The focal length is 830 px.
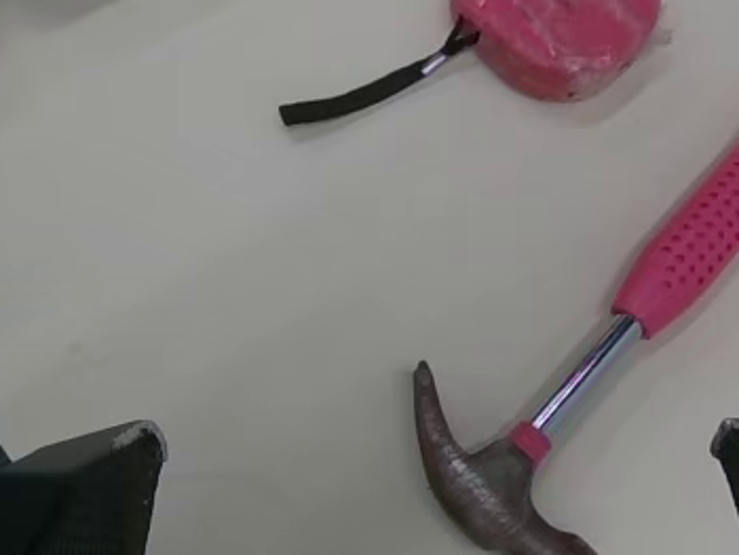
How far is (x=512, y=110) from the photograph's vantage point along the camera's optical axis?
0.261m

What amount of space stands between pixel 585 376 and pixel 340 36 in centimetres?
12.8

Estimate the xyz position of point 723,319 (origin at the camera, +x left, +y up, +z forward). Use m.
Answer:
(-0.103, -0.012, 0.240)

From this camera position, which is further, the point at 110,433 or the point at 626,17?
the point at 626,17

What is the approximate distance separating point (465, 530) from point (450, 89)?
134mm

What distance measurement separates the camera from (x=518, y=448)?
0.712ft

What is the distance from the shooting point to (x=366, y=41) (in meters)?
0.265

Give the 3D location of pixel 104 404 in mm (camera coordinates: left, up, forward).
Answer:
(72, -35, 224)

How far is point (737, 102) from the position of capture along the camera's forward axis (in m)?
0.266

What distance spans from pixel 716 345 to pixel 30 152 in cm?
20.5

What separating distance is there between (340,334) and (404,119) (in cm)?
7.0

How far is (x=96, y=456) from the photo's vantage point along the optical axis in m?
0.081

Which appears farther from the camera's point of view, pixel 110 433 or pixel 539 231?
pixel 539 231

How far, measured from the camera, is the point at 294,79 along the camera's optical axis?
25.8cm

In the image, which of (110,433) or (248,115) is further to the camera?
(248,115)

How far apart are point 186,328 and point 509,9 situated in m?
0.135

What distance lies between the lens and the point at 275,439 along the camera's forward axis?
0.222 meters

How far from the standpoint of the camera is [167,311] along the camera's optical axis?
0.232 meters

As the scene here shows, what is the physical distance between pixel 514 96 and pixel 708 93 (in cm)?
6.2

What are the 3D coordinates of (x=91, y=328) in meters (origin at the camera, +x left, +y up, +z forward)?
(0.077, -0.014, 0.230)

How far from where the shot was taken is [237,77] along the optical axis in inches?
10.10
